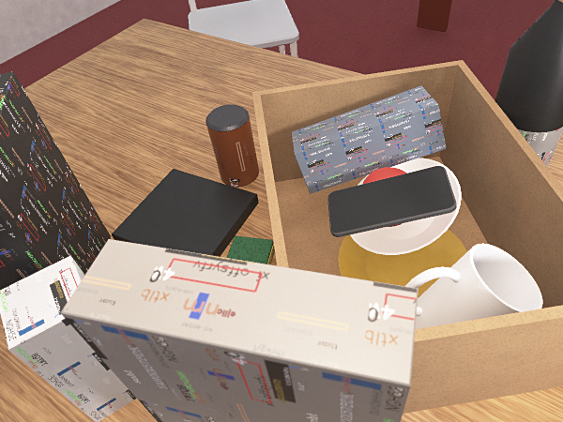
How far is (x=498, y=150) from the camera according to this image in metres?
0.56

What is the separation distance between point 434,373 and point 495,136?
0.31 metres

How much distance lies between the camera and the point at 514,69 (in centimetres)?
51.7

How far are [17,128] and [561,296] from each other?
0.59 metres

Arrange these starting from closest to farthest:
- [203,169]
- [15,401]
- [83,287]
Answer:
[83,287] → [15,401] → [203,169]

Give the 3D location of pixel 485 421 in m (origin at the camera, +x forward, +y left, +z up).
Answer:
(0.475, -0.215, -0.222)

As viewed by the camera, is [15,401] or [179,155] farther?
[179,155]

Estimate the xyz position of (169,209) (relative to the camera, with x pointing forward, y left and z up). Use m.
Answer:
(0.706, 0.174, 0.002)

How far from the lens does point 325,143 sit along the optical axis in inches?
23.26

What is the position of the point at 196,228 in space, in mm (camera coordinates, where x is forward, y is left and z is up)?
(674, 126, -26)

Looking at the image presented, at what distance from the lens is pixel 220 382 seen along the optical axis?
269mm

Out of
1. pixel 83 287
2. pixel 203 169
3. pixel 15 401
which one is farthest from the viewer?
pixel 203 169

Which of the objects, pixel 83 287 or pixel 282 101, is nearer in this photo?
pixel 83 287

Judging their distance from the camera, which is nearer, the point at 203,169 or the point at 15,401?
the point at 15,401

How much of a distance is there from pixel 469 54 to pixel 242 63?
1872 millimetres

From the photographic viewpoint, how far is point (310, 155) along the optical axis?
1.960 feet

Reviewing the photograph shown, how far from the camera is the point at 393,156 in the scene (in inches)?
23.74

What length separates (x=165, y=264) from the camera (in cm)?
26.8

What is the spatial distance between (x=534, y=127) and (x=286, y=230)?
1.147ft

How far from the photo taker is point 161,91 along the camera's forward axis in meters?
0.98

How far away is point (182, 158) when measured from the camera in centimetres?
82.4

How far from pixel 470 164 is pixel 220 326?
52.0 cm

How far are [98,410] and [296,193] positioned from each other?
0.41 m
